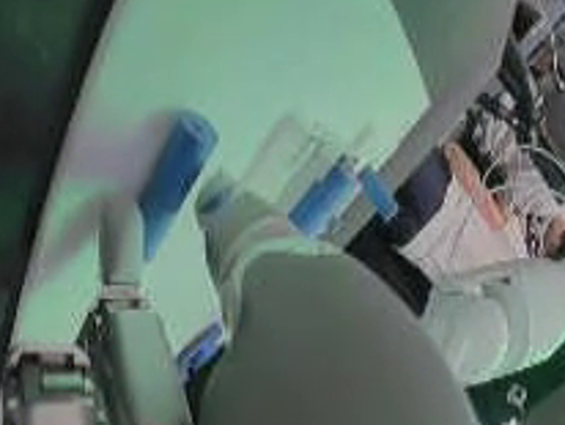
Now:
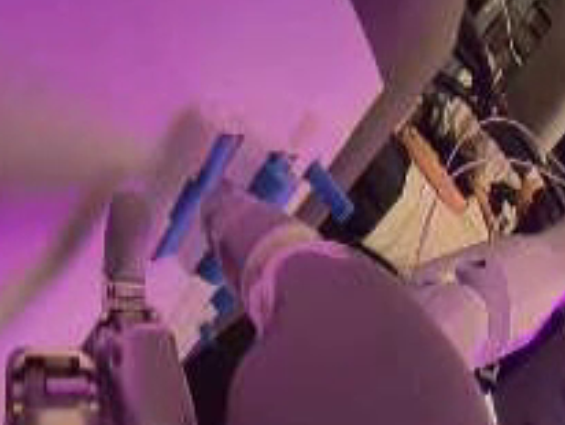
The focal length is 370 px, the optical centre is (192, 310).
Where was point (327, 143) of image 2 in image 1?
[379, 149]
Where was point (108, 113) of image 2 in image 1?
[243, 106]
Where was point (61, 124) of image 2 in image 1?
[216, 109]
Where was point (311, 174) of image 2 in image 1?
[364, 175]
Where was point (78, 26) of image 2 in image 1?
[243, 46]
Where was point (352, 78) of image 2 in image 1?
[404, 94]
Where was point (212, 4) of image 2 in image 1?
[317, 38]
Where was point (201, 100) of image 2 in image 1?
[298, 104]
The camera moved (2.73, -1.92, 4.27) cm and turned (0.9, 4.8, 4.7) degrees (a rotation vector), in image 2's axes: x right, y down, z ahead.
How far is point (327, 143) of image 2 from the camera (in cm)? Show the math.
Match in image 1: (379, 149)
Lens distortion: too large to triangulate
Estimated depth ~ 29.4 cm
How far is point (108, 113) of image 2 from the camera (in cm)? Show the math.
Match in image 1: (243, 106)
Lens distortion: too large to triangulate
Estimated depth ~ 9.8 cm
